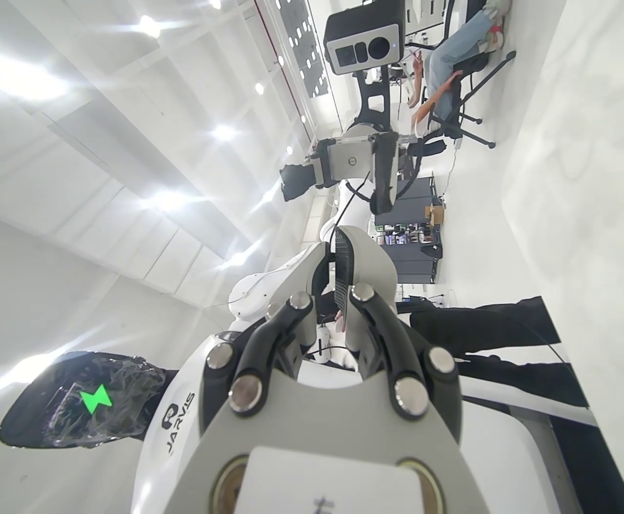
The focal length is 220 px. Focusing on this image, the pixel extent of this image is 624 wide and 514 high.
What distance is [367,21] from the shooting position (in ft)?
0.568

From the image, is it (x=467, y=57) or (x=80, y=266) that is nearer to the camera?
(x=467, y=57)

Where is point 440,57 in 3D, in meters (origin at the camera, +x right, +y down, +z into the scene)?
(0.884, -1.467, 1.744)

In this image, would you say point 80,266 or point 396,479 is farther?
point 80,266

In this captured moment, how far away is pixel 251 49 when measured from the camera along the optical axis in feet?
13.488

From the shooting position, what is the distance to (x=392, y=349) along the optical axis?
68 millimetres

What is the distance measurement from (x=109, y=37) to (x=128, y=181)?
1.619 metres

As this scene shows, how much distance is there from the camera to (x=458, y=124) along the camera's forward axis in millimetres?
1919

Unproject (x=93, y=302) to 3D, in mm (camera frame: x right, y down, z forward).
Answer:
(-2679, 705, 2460)

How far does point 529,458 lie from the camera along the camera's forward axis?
272mm

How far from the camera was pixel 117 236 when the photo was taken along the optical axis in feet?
8.417

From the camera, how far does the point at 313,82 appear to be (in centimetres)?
527.1

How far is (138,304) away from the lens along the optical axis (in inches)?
110.65

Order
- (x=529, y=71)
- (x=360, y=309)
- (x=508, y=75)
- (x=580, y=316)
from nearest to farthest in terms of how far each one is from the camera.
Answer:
(x=360, y=309), (x=580, y=316), (x=529, y=71), (x=508, y=75)

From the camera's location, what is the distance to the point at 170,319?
3.132 m

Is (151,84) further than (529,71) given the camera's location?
Yes

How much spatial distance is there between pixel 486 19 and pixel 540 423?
2.381 m

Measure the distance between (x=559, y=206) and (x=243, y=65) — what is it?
5.211m

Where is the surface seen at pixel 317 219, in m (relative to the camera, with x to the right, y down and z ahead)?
(-0.342, -0.517, 5.513)

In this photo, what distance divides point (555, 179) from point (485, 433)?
1.155 feet

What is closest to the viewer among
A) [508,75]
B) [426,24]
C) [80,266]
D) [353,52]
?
[353,52]

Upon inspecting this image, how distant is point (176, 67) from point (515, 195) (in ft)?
14.177

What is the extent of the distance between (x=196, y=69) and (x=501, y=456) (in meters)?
4.700
